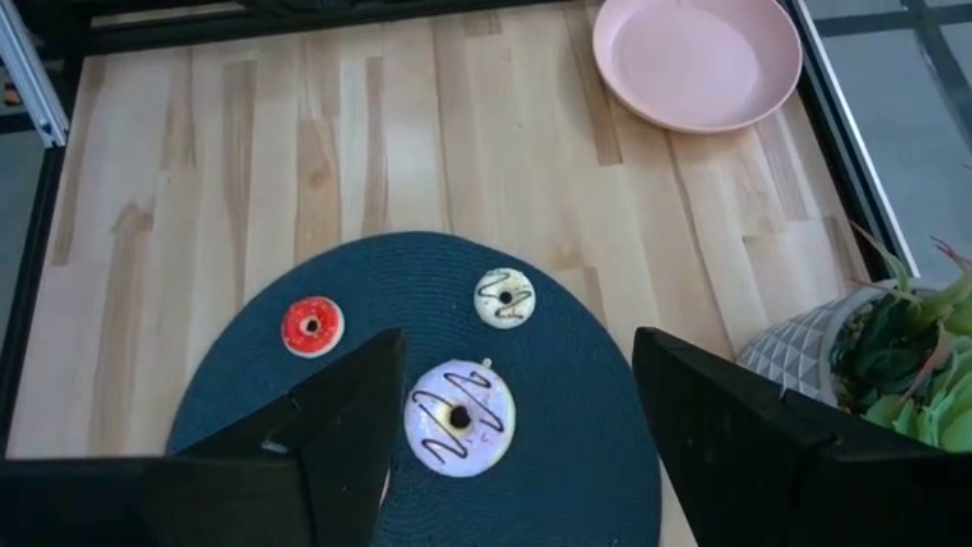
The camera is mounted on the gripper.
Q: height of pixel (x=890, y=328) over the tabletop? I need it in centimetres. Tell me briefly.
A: It's 14.6 centimeters up.
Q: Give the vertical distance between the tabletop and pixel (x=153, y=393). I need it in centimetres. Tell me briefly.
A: Its height is 0.0 centimeters.
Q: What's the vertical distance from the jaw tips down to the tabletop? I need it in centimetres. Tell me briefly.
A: The drop is 29.5 centimeters.
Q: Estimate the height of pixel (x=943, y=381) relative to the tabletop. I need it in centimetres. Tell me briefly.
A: Its height is 16.0 centimeters.
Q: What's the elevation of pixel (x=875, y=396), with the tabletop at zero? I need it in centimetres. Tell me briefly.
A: Its height is 14.2 centimeters.
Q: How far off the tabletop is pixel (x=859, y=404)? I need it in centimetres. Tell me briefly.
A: Its height is 13.3 centimeters.
